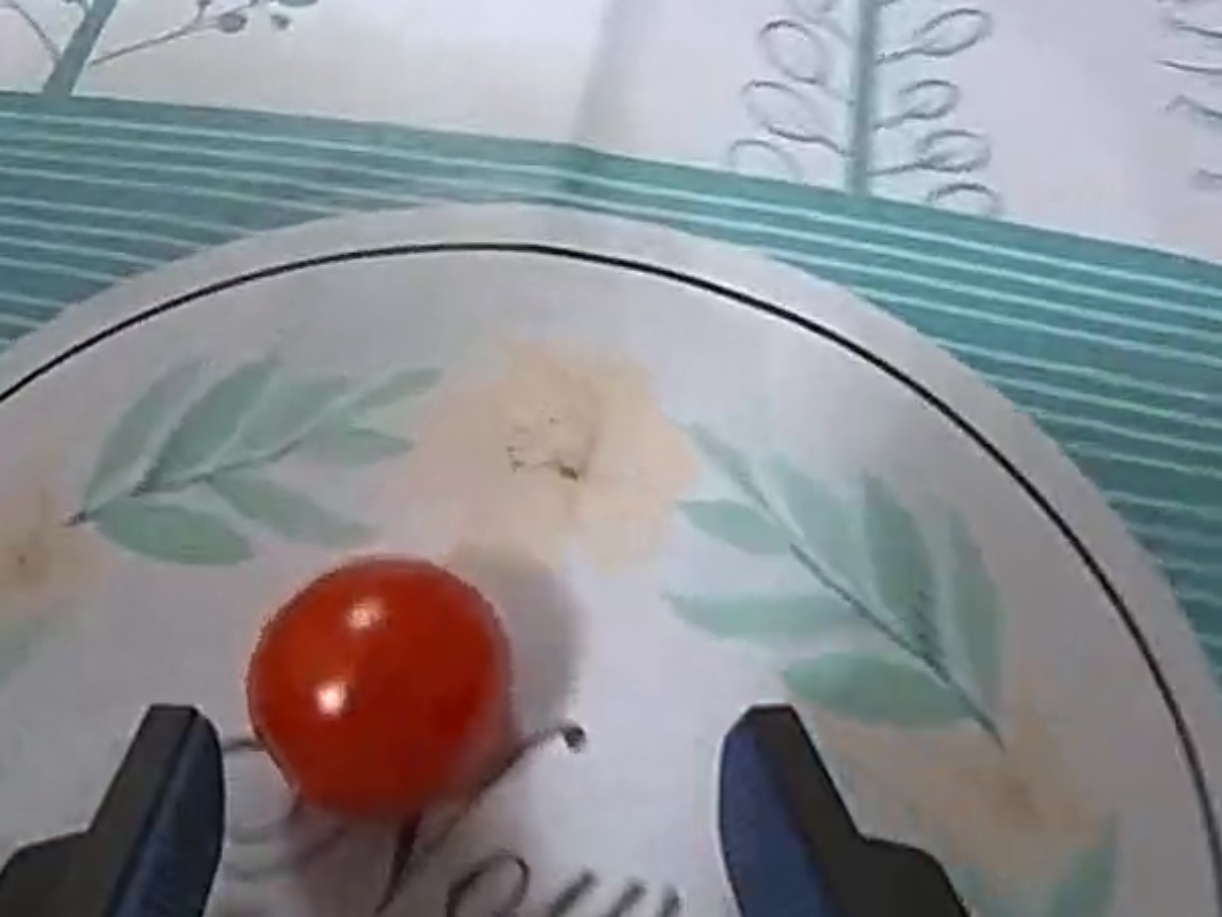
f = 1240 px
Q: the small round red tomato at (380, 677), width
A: My estimate is 2.6 centimeters.
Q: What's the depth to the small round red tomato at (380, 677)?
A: The camera is 11.8 centimeters from the small round red tomato at (380, 677).
